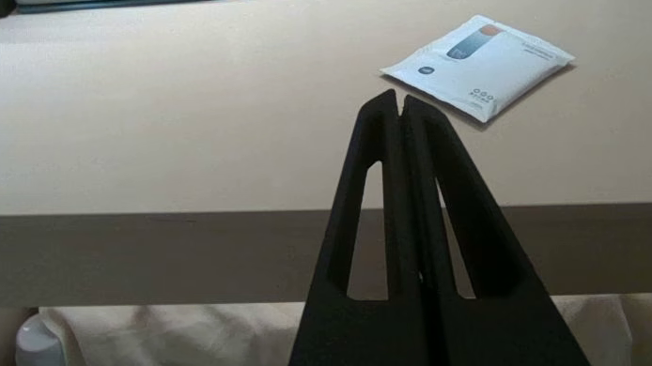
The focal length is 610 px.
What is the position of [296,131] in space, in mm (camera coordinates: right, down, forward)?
(-21, -36, 430)

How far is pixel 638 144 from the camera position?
1.330 feet

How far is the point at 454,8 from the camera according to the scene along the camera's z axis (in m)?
0.556

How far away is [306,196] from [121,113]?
0.551 feet

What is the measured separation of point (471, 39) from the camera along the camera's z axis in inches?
19.77

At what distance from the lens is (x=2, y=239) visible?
39.9 cm

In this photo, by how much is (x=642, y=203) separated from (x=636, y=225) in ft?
0.059

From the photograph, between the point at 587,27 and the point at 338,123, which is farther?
the point at 587,27

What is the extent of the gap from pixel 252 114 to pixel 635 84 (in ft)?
0.955

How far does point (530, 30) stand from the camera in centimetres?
52.2

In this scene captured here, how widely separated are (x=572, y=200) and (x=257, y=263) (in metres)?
0.202

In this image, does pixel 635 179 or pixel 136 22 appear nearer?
pixel 635 179

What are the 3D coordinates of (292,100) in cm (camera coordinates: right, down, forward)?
(-2.6, -6.1, 45.7)

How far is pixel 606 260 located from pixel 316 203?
195 mm

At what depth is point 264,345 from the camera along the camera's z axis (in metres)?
0.695

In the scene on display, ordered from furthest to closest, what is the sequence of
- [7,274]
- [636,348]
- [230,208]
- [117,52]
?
[636,348] → [117,52] → [7,274] → [230,208]

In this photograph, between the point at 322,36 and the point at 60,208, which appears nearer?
the point at 60,208

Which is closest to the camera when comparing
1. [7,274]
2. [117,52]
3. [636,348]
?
[7,274]

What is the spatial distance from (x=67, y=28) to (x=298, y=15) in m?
0.209

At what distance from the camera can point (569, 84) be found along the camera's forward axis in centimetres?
45.9

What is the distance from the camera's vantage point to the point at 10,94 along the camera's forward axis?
480 millimetres

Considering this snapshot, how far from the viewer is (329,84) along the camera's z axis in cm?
47.0

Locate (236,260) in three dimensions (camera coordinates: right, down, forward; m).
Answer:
(-0.059, 0.050, 0.408)
